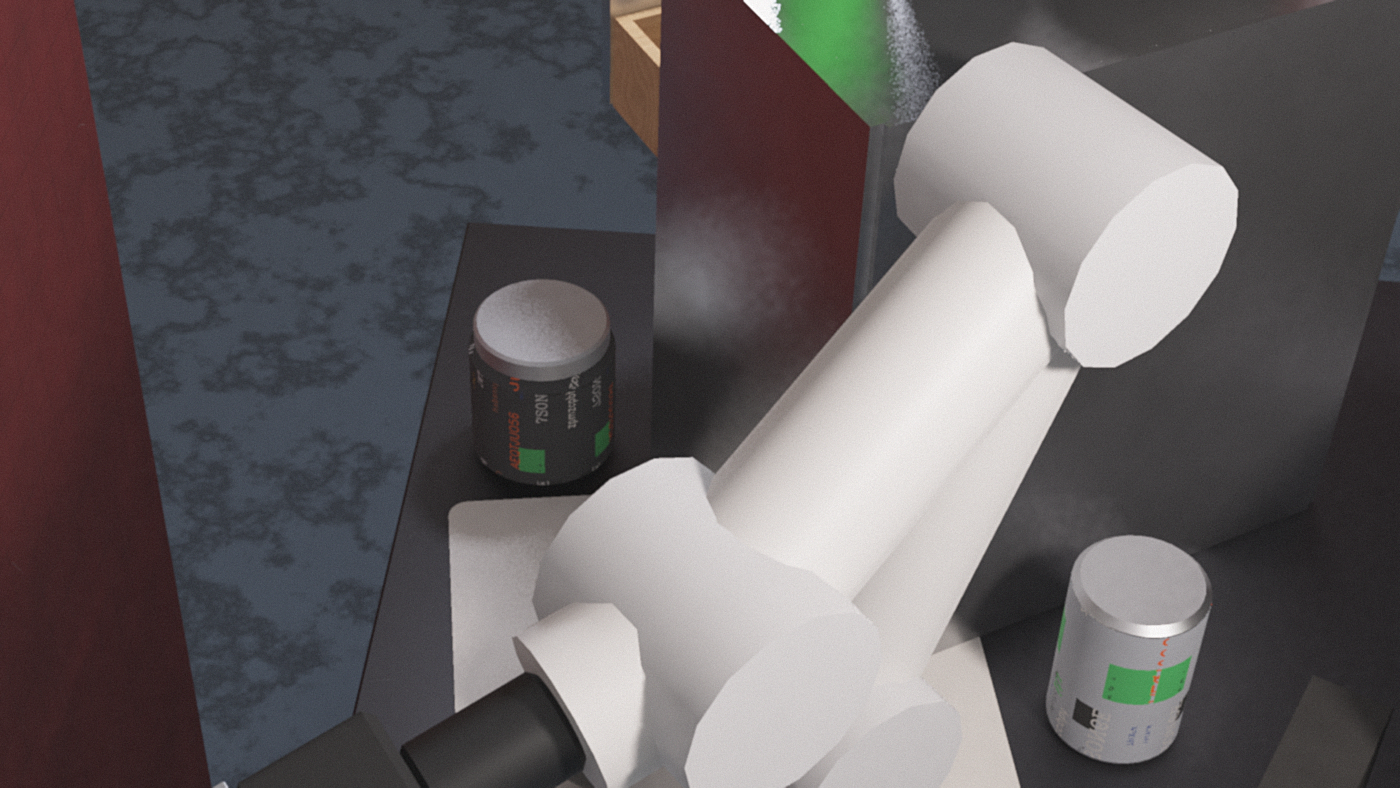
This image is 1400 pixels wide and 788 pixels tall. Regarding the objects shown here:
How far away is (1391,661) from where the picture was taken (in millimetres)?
1297

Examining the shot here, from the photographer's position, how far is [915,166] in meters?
0.970

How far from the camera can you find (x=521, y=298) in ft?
4.467

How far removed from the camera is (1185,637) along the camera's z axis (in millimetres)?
1169

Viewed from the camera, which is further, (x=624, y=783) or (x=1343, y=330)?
(x=1343, y=330)

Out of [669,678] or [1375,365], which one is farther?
[1375,365]

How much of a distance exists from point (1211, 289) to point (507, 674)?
442 mm

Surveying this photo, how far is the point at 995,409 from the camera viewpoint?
93.6cm

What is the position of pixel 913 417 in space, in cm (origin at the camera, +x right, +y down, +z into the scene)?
(8.7, 1.0, 91.5)

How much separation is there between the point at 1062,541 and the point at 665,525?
43.5 cm

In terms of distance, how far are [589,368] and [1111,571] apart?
1.107 ft

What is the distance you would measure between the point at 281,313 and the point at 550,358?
1.318 m

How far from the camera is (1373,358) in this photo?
4.926 ft

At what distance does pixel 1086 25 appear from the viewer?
1079 mm

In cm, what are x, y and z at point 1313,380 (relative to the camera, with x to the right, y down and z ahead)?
(35.5, -0.8, 130.4)

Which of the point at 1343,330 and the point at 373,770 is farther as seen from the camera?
the point at 1343,330

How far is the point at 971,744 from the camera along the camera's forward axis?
1240 mm

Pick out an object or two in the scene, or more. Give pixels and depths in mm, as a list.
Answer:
- can (1127, 648): 1169 mm
